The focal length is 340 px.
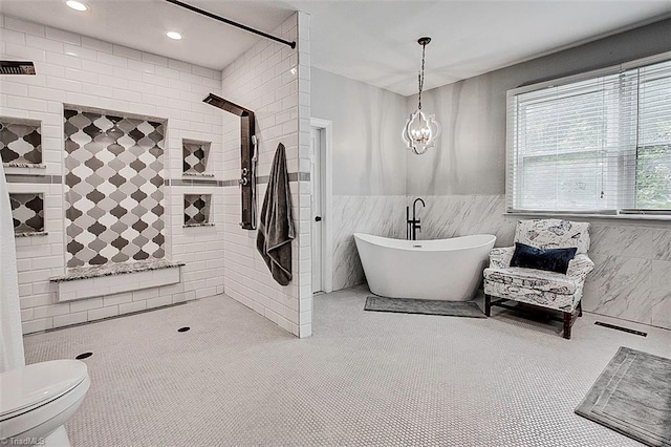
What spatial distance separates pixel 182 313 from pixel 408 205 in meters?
3.44

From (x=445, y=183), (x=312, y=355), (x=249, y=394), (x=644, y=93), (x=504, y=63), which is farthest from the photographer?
(x=445, y=183)

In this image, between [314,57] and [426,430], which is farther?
[314,57]

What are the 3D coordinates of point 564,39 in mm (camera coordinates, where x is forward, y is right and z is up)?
(3373, 2292, 1841)

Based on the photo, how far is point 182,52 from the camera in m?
3.60

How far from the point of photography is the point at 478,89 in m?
4.34

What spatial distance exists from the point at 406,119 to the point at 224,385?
176 inches

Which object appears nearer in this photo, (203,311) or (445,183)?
(203,311)

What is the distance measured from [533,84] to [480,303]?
101 inches

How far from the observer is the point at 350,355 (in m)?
2.59

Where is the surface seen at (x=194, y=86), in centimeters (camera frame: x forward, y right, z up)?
(394, -165, 160)

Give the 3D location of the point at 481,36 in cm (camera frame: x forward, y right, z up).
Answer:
(330, 143, 183)

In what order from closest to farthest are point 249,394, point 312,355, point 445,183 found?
point 249,394
point 312,355
point 445,183

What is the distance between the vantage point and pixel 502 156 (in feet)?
13.6

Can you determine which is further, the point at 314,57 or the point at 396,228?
the point at 396,228

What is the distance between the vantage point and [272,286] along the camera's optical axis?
3299 mm

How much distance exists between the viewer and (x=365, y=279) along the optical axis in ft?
15.8

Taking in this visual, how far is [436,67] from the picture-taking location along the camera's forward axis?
409 cm

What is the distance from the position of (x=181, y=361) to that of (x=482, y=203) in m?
3.78

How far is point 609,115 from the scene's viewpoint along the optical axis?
3.34 meters

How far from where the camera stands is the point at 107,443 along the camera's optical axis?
1.65 metres

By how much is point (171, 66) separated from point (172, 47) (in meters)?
0.32

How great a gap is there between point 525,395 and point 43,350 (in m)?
3.51
